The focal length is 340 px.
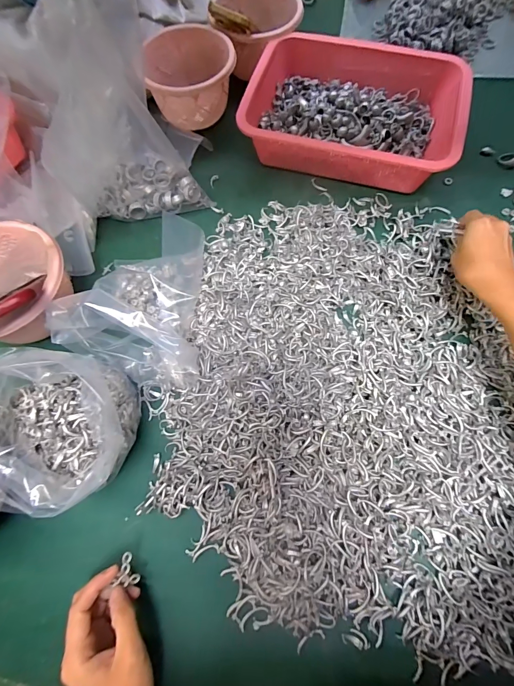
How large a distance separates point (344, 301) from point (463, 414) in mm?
187

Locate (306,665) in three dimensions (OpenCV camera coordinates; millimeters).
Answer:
(46, 299, 312)

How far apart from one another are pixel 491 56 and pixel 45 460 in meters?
0.916

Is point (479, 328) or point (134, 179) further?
point (134, 179)

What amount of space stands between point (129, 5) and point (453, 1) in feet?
1.777

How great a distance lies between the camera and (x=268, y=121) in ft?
1.598

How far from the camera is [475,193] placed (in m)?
0.502

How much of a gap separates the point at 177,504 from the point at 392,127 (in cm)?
59.0

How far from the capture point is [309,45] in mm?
519

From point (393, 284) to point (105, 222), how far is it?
0.418m

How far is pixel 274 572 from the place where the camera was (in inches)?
13.03

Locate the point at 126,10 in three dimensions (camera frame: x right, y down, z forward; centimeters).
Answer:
(-18.3, -46.7, 47.2)

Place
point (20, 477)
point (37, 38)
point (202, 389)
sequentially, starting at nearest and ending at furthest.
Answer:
point (20, 477) → point (202, 389) → point (37, 38)

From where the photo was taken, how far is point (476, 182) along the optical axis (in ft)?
1.669

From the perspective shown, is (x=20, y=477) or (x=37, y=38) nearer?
(x=20, y=477)

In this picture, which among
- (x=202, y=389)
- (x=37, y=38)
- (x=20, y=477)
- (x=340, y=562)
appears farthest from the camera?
(x=37, y=38)

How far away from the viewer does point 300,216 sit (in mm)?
469

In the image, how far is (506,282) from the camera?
0.332 m

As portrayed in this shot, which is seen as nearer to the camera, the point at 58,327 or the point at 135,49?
the point at 58,327

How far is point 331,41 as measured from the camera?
1.685 ft

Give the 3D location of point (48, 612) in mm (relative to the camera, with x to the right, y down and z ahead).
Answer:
(-210, 271, 338)

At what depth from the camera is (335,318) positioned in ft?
1.406

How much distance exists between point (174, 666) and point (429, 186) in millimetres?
663
